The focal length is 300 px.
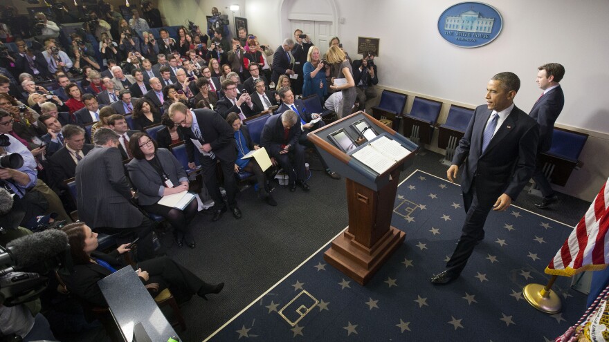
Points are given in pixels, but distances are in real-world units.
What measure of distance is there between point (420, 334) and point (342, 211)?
1.93 metres

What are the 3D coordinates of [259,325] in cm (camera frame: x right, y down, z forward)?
(-42, 147, 288)

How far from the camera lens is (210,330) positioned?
9.44 ft

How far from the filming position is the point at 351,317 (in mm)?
2896

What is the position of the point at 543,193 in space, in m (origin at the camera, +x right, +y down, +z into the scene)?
(3.32, 0.31, 4.22)

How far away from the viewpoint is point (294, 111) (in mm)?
4570

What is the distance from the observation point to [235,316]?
2.99m

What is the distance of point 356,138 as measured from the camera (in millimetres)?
2912

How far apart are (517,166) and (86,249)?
3492 mm

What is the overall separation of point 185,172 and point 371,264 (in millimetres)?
2548

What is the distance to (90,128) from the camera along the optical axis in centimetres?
477

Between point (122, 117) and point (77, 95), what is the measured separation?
231 centimetres

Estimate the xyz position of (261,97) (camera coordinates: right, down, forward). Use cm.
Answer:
(-80, -135, 558)

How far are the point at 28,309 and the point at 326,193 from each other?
3.59 m

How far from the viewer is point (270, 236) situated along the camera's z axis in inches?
156

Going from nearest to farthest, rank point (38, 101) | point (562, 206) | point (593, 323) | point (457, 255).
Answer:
1. point (593, 323)
2. point (457, 255)
3. point (562, 206)
4. point (38, 101)

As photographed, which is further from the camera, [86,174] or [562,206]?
[562,206]

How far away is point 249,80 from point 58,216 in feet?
13.6

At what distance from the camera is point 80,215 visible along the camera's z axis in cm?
314

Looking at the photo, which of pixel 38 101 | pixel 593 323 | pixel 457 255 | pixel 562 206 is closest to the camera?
pixel 593 323

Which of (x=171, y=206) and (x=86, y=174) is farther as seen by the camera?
(x=171, y=206)

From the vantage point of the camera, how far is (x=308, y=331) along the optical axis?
2.81 m

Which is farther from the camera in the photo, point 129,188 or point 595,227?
point 129,188
